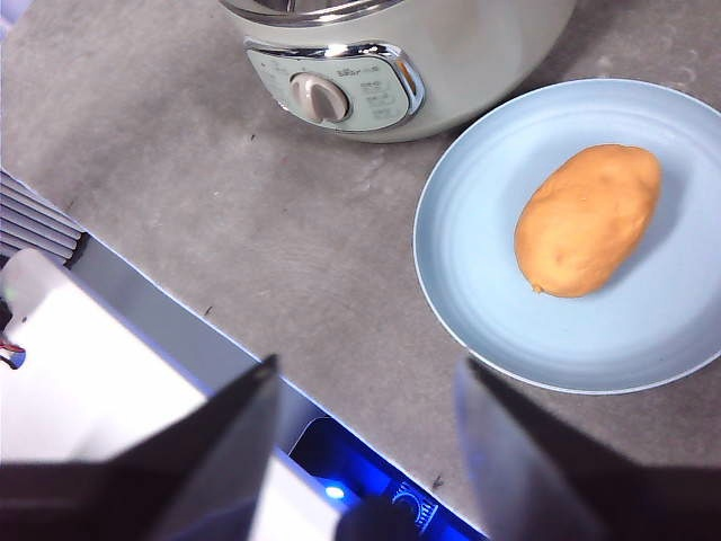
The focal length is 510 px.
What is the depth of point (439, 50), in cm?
29.4
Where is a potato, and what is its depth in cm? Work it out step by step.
Location: (587, 216)
Endpoints: (530, 284), (645, 150)
Apparent size = √((645 − 530)² + (284 − 150)²) = 177 px
Actual size ≈ 9.3 cm
Distance = focal length × actual size / apparent size = 510 × 9.3 / 177 = 26.8 cm
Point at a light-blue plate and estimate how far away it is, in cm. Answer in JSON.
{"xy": [647, 329], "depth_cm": 28.7}
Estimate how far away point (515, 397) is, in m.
0.106
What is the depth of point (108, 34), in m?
0.590
